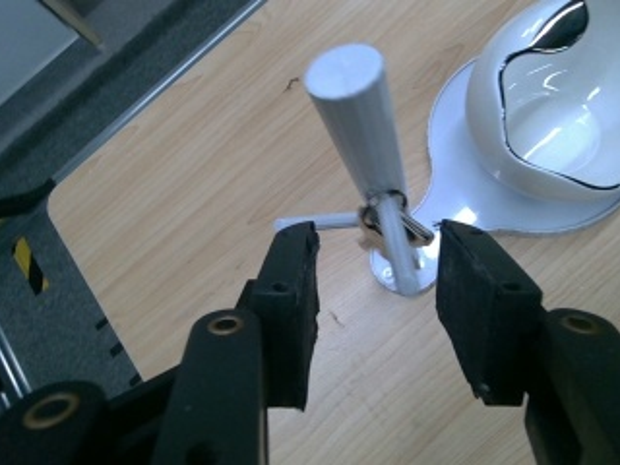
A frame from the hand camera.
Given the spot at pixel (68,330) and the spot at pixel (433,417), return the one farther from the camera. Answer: The spot at pixel (68,330)
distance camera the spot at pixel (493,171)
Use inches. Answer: 11.2 inches
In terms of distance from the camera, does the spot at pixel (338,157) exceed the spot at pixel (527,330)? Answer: Yes
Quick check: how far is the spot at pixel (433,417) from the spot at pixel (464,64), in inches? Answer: 11.6 inches
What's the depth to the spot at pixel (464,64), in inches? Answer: 14.3 inches
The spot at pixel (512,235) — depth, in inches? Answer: 12.6 inches
